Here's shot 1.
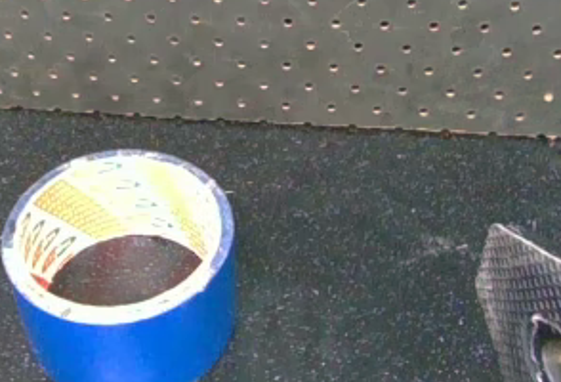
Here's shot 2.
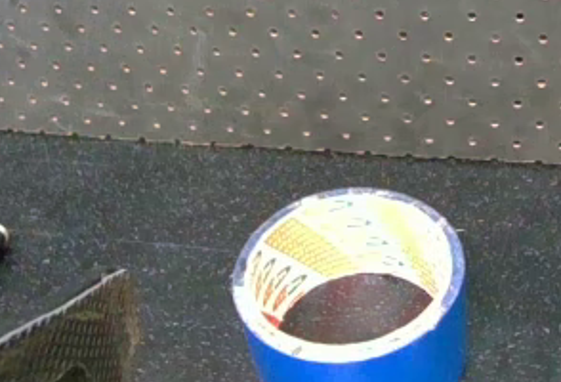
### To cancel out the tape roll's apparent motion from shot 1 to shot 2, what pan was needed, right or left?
Right.

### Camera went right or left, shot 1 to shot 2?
Left.

